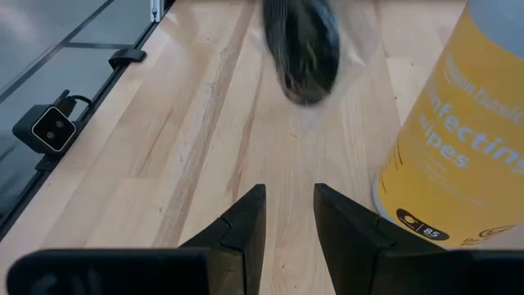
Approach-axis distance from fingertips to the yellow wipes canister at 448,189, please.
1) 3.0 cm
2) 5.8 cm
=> 2
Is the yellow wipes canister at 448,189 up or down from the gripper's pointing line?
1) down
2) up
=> 1
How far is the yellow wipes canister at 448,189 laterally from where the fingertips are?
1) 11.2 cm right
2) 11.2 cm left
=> 1
